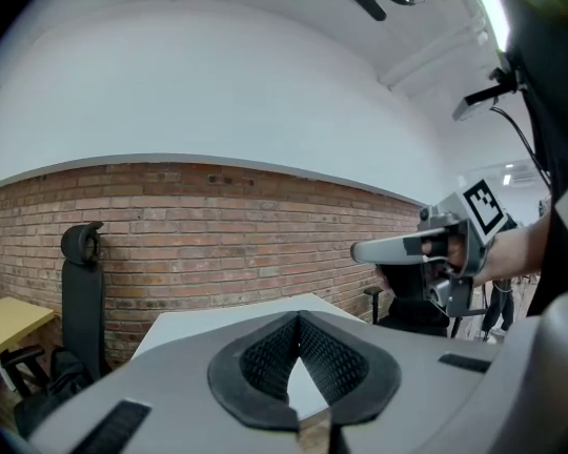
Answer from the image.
<question>Of point (380, 165) and point (265, 302), which one is farther from the camera?
A) point (265, 302)
B) point (380, 165)</question>
<answer>B)</answer>
<question>Of point (272, 207) and point (350, 184), which one is farther from the camera?
A) point (350, 184)
B) point (272, 207)</question>
<answer>A)</answer>
<question>Of point (204, 225) and point (306, 187), which one is farther from the camera?
A) point (204, 225)
B) point (306, 187)</question>
<answer>B)</answer>
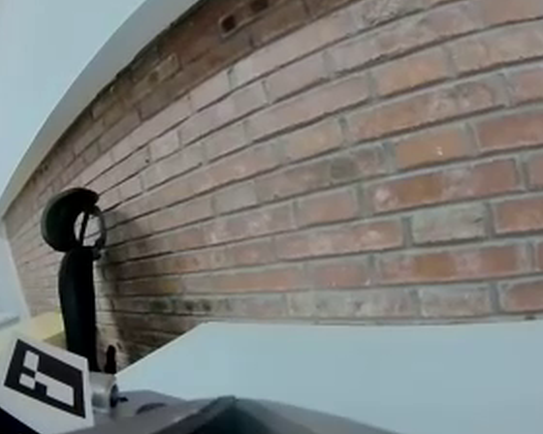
<question>Of point (452, 64) and point (237, 165), which one is farther from the camera?
A) point (452, 64)
B) point (237, 165)</question>
<answer>B)</answer>
<question>Of point (12, 146) and point (74, 380), which one is farther from the camera?
A) point (74, 380)
B) point (12, 146)</question>
<answer>B)</answer>
<question>Of point (301, 276) and point (274, 394), which one is farther from the camera?
A) point (274, 394)
B) point (301, 276)</question>
<answer>B)</answer>
